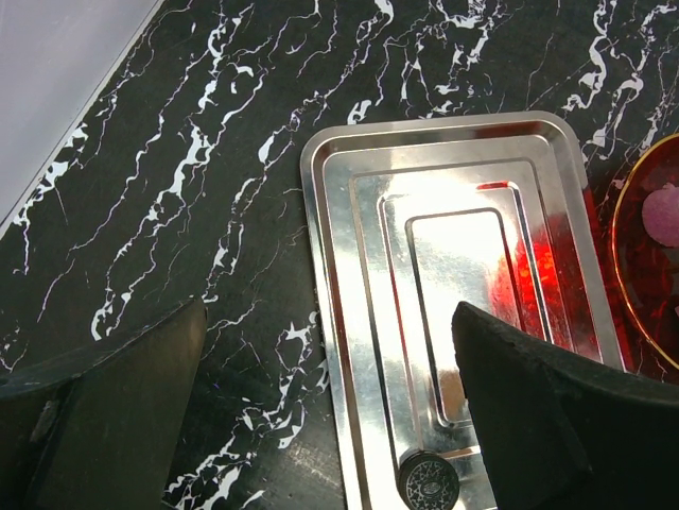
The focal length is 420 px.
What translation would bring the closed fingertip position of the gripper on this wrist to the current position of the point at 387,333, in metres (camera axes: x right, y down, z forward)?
(0.048, 0.043, 0.192)

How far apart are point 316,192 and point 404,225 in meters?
0.081

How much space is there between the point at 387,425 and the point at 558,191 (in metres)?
0.260

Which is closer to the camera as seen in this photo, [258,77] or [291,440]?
[291,440]

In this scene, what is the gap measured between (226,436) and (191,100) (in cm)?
28.0

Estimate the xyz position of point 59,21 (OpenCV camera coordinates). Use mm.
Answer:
(-228, -198, 345)

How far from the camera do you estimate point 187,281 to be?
1.096 ft

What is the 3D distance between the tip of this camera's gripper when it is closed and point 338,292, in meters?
0.194

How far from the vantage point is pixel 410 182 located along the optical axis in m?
0.367

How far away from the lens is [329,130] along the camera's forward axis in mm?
361

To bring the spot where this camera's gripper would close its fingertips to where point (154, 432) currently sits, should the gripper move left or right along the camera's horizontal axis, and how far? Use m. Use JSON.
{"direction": "left", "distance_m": 0.045}

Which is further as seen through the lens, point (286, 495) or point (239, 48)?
point (239, 48)

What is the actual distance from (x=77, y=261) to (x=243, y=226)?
0.133 meters

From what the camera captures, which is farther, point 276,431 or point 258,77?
point 258,77

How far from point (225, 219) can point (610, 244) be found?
1.086 feet

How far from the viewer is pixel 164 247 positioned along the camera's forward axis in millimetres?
337

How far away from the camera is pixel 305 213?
13.91 inches

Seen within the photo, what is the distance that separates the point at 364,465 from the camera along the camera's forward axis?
1.056 feet

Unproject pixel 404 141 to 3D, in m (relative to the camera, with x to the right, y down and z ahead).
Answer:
(0.065, -0.104, 0.371)

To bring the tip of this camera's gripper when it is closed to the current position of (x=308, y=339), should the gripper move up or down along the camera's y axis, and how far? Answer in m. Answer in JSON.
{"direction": "down", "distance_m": 0.047}

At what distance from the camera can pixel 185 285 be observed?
333 millimetres

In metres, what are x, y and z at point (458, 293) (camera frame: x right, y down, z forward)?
(0.108, 0.031, 0.354)

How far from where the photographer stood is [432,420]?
0.333 m

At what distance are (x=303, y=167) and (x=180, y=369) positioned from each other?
0.828 feet

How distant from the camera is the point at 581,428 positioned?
0.071 metres
